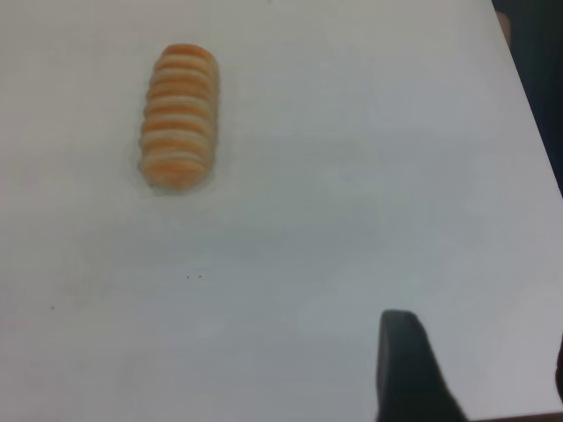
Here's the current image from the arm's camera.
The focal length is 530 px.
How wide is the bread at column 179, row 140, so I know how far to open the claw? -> 0.063 m
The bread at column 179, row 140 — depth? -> 0.448 m
